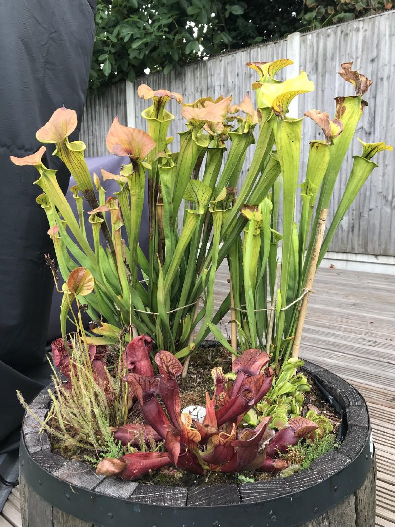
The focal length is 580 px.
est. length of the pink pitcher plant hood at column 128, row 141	0.3 feet
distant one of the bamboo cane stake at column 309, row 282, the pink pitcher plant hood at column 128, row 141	the bamboo cane stake
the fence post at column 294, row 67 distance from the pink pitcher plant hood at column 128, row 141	13.0 feet
